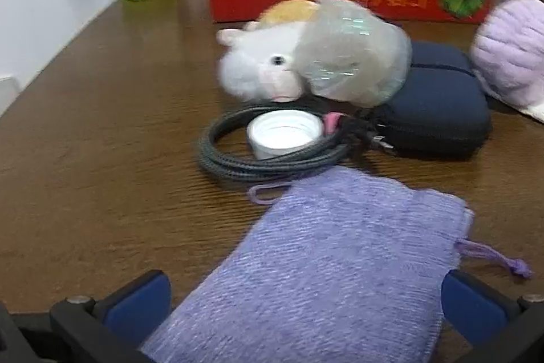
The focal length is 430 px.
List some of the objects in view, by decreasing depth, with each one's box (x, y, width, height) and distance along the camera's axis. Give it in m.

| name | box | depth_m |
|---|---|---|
| dark blue zippered case | [371, 41, 121, 118] | 0.230 |
| coiled gray cable | [198, 105, 172, 78] | 0.225 |

